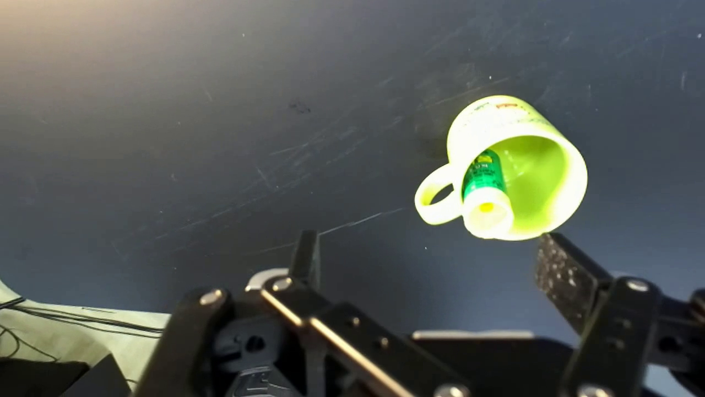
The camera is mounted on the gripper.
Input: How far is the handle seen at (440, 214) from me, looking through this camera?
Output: Close to 316 mm.
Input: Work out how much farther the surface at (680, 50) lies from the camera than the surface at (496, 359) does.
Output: That's about 224 mm.
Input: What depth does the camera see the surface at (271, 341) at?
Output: Looks like 115 mm.
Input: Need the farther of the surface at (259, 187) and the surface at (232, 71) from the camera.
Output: It would be the surface at (259, 187).
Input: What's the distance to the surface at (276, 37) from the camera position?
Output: The camera is 342 mm from the surface at (276, 37).
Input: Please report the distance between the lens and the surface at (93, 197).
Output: 448 mm, roughly.
